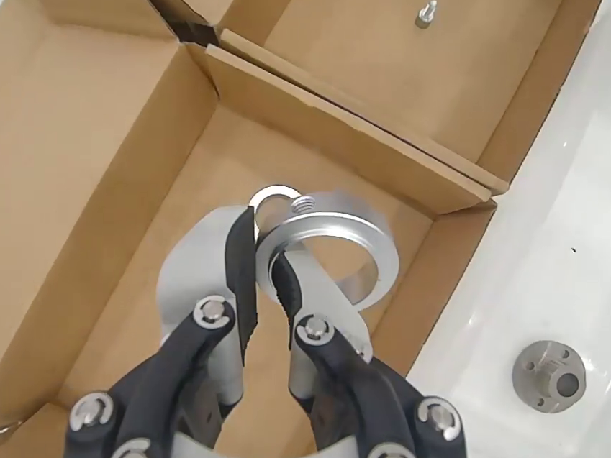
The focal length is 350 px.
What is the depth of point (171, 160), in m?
0.27
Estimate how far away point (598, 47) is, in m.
0.27
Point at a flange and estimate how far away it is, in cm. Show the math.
Pixel: (548, 375)
Edge pixels: (512, 377), (585, 377)
Span in pixels = 585 - 512 = 73 px
Real span ≈ 5.0 cm
Distance = focal length · real span / span in pixels = 350 · 5.0 / 73 = 24.0 cm
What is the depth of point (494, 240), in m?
0.27
